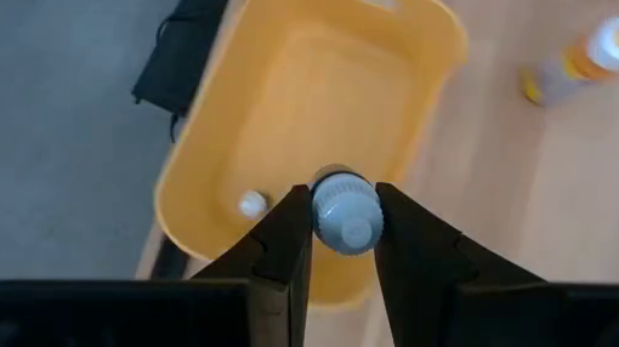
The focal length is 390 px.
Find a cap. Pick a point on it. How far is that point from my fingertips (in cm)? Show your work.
Where the fingertips would meet: pixel (346, 201), depth ≈ 11.0 cm
Cap: pixel (347, 208), depth ≈ 8.8 cm
Forward = object depth − fingertip depth = 8.8 − 11.0 = -2.2 cm
Right of the fingertips ≈ -0.2 cm
Down from the fingertips ≈ -0.2 cm
Distance = √(forward² + right² + down²) = √((-2.2)² + (-0.2)² + (-0.2)²) = 2.2 cm
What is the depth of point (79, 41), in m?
1.25
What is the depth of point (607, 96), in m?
0.31
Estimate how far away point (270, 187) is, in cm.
31.0
